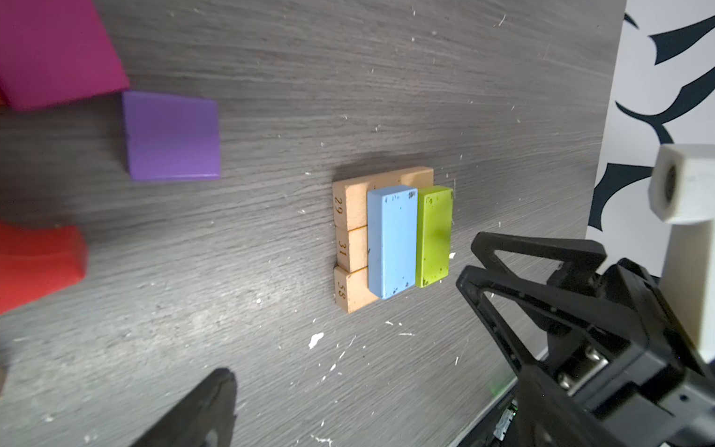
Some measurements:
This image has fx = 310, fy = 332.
How much depth separates the spot at [76, 444] from the spot at [461, 371]? Reply in plain English.
Around 19.6 cm deeper.

How much depth separates the spot at [309, 190] from the spot at [447, 412]? Reply in plain English.
Around 15.9 cm deeper.

How much depth separates the spot at [2, 9] from the spot at [418, 148]? Reply in plain English.
Around 13.4 cm deeper.

Say the depth of the spot at [13, 398]. Reply in plain English.
The camera is 12.3 cm from the spot at [13, 398].

